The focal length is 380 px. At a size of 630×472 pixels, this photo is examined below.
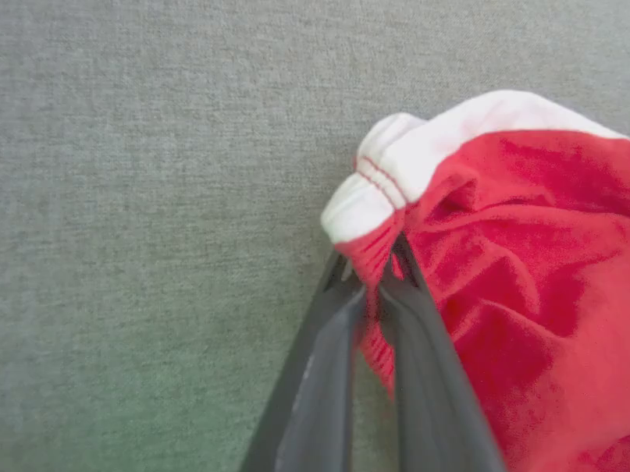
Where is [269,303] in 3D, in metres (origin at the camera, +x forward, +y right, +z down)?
(0.117, -0.013, 0.020)

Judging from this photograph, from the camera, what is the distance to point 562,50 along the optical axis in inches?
6.58

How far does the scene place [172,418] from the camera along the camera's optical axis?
0.108 metres

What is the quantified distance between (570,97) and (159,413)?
0.202m

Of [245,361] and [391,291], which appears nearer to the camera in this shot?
[391,291]

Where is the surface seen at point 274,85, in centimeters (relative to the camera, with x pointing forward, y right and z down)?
(12.9, -1.4, -5.2)

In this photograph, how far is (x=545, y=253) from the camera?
12.4 cm

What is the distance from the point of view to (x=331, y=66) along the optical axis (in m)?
0.136

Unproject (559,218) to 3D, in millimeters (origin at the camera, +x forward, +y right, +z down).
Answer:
(125, 85, -6)

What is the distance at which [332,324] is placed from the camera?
0.073 meters

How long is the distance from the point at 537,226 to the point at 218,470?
0.399 feet

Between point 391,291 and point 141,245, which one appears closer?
point 391,291

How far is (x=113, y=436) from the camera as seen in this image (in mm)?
104

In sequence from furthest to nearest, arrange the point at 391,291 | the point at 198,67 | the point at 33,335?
the point at 198,67
the point at 33,335
the point at 391,291

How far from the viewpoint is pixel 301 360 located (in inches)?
2.65

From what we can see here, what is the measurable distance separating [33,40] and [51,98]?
21 millimetres

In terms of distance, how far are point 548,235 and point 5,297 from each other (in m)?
0.161

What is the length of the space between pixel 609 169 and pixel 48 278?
18.1cm

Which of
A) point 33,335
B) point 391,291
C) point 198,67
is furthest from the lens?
point 198,67

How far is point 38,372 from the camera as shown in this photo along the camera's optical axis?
103 millimetres

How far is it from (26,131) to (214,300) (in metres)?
0.070

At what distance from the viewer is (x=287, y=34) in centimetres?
13.5
